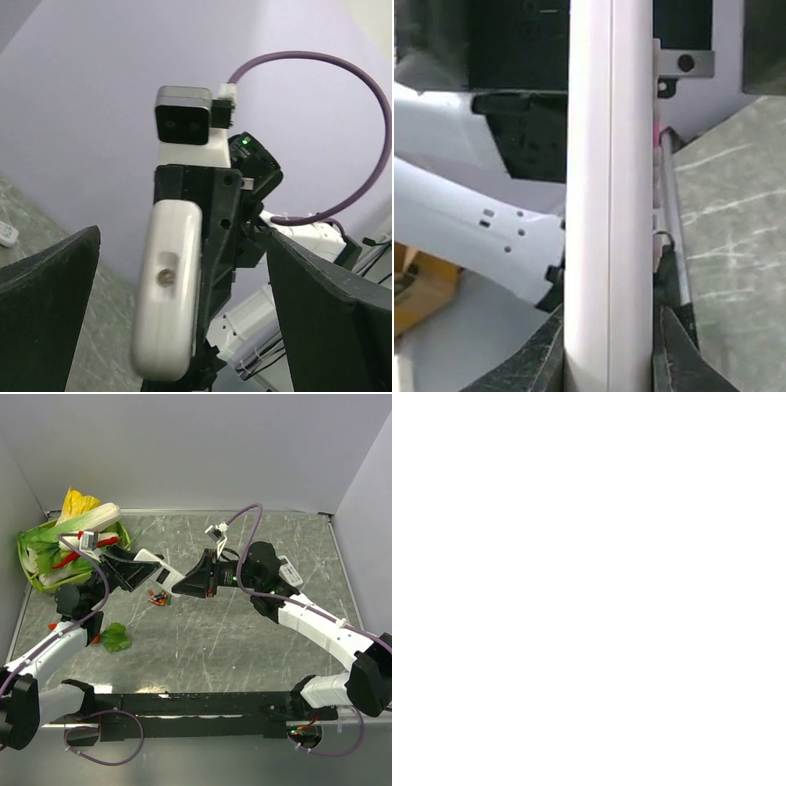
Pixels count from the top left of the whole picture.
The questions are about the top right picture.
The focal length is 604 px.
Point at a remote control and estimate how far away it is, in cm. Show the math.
Location: (609, 109)
Edge pixels: (568, 163), (652, 164)
Apparent span = √((652 − 568)² + (164 − 163)²) = 84 px
Physical span ≈ 1.6 cm
Distance = focal length × physical span ÷ apparent span = 604 × 1.6 ÷ 84 = 11.5 cm
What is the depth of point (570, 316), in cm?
11.1
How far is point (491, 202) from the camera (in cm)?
49.2
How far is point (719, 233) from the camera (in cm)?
61.9
